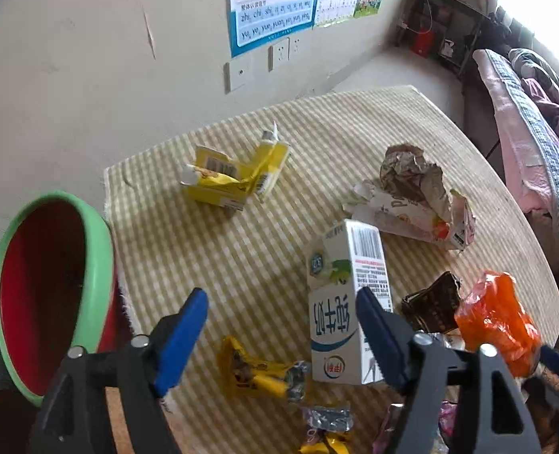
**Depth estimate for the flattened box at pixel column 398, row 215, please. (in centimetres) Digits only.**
19.6

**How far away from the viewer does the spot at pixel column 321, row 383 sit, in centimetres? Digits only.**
16.6

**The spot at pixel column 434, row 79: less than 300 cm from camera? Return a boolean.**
true

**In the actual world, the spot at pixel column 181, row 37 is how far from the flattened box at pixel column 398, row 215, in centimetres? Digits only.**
47.3

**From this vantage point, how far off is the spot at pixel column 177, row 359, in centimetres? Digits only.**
7.2

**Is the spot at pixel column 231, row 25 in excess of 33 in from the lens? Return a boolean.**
false

